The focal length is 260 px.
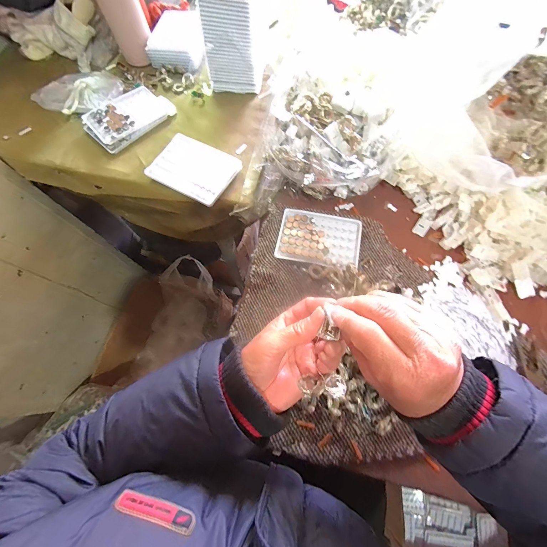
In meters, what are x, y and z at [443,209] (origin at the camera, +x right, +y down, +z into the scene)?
(0.292, -0.110, 0.450)

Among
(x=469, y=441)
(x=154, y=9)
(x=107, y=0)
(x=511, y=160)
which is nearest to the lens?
(x=469, y=441)

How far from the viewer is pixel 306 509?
20.5cm

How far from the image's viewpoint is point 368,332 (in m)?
0.169

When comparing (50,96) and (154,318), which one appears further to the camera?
(154,318)

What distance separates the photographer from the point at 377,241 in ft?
1.374

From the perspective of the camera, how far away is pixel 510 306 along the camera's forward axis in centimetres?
39.7

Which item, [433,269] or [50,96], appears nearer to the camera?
[433,269]

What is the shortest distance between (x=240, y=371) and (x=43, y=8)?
875 millimetres

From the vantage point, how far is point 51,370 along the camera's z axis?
65.6 cm

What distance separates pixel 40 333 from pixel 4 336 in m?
0.071

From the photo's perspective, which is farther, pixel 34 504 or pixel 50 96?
pixel 50 96

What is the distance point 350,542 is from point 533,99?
0.590m

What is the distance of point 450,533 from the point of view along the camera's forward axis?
746 mm

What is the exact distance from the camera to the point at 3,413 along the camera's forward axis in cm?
56.8

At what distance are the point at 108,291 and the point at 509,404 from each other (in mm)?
886

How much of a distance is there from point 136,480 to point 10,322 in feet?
1.812

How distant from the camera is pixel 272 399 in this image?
229mm

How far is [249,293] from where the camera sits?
396mm

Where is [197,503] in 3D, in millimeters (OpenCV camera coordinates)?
(-54, 164, 188)

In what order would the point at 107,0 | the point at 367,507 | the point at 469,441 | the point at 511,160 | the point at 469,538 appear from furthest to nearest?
the point at 469,538 > the point at 107,0 > the point at 511,160 > the point at 367,507 > the point at 469,441

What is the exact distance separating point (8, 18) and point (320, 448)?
1.033 metres

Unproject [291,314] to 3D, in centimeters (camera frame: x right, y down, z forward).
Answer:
(1.8, 4.1, 25.9)
